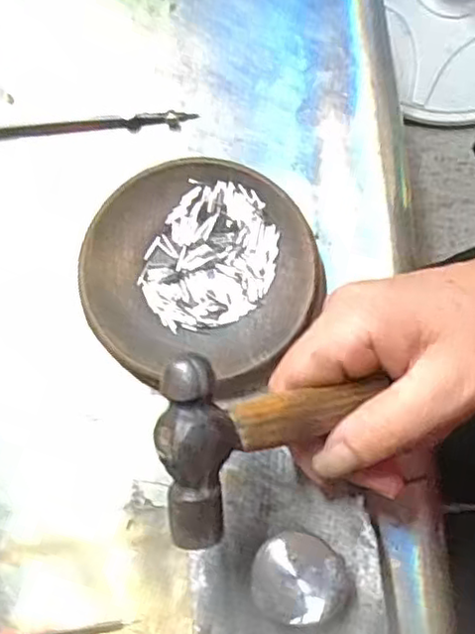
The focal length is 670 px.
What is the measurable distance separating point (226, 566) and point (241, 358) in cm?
9.5

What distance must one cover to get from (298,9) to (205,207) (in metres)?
0.13

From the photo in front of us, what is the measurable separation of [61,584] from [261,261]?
0.592ft

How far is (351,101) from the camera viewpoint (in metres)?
0.36

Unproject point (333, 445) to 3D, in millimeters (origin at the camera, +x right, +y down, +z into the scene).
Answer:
(36, 48, 242)

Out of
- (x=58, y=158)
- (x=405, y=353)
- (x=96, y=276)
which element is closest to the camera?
(x=405, y=353)

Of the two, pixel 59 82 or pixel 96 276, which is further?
pixel 59 82

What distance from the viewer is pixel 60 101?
366 millimetres

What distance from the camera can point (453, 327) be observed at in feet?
0.77

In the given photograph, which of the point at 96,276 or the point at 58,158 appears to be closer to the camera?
the point at 96,276

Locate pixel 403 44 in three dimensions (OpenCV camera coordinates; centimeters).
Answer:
(22.5, -36.7, 91.9)

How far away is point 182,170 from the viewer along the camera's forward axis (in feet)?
1.12

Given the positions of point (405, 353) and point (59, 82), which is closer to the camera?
point (405, 353)

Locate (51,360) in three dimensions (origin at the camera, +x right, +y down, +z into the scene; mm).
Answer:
(-91, 22, 329)

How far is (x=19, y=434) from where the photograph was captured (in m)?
0.32

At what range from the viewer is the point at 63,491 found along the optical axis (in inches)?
12.35

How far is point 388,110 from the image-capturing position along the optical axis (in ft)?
1.21

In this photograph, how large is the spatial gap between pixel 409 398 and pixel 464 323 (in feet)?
0.11

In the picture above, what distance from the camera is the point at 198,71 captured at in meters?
0.36

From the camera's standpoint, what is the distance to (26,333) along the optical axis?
33.4 centimetres

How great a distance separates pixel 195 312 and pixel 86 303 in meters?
0.05

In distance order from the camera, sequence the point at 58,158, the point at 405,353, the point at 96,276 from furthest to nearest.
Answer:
the point at 58,158 > the point at 96,276 > the point at 405,353

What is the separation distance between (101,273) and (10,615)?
0.16m
